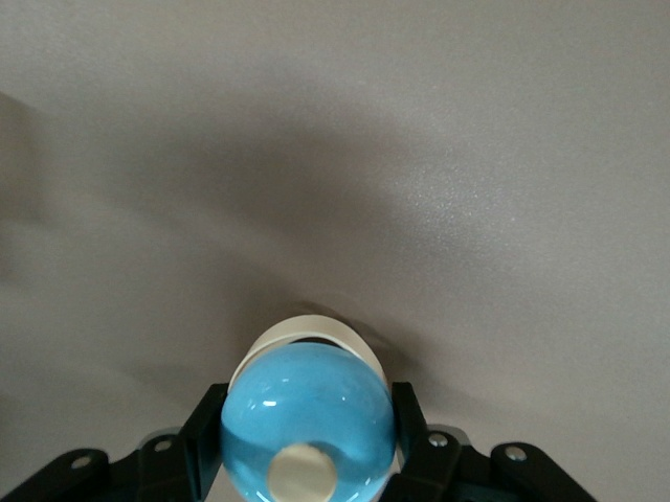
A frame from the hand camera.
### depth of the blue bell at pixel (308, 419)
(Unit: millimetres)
118 mm

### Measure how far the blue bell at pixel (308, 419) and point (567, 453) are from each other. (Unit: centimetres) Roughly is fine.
12 cm

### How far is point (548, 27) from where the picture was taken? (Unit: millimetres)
135 mm

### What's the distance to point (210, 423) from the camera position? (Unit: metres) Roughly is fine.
0.13 m

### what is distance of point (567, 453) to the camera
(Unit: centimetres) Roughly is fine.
16 cm

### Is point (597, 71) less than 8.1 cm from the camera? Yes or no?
no

